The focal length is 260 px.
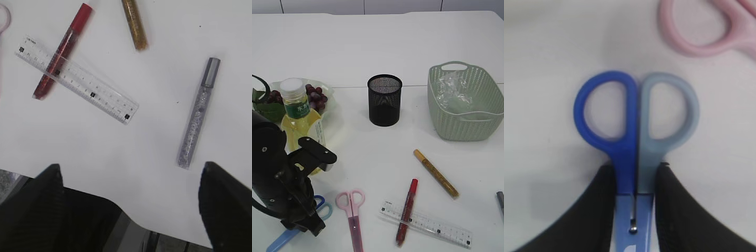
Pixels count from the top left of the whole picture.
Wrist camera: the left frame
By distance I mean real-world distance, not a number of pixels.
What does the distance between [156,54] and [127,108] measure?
0.072m

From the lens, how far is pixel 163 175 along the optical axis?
31.7 centimetres

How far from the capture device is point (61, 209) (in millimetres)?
117

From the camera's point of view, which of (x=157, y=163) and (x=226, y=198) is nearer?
(x=226, y=198)

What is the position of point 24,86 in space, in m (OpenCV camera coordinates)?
(-0.132, -0.051, 0.338)

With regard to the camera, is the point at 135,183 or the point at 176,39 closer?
the point at 176,39

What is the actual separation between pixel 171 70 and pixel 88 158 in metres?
0.151

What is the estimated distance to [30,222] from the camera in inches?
3.41

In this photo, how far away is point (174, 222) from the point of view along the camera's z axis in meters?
0.323

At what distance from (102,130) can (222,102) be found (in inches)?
5.82

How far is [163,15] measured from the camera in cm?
29.0

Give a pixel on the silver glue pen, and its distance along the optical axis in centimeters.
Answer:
(198,113), 28.7 centimeters

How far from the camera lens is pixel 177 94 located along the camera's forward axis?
0.983ft

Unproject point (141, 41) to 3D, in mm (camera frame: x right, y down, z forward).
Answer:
(18, -96, 290)

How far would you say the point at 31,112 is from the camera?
340 mm

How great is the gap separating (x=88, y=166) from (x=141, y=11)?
20.0 centimetres

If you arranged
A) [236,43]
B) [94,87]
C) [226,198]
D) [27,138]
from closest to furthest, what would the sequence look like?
1. [226,198]
2. [236,43]
3. [94,87]
4. [27,138]

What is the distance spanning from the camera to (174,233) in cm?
32.5
